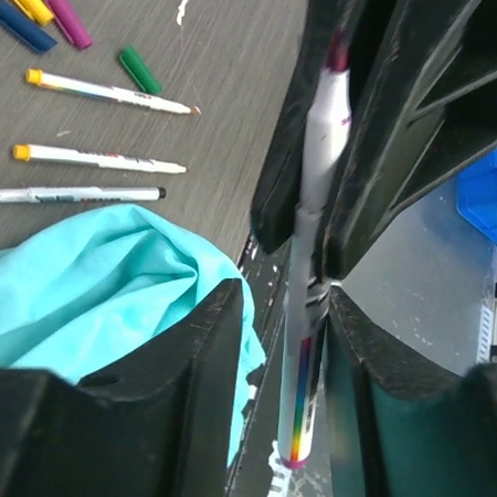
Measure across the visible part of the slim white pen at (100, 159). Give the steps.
True size ≈ 12.7 cm
Edges: (12, 151), (185, 167)
Apparent size = √((185 - 12)² + (167 - 151)²) = 174 px
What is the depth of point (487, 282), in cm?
79.4
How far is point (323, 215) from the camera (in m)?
0.095
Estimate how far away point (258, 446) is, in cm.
40.3
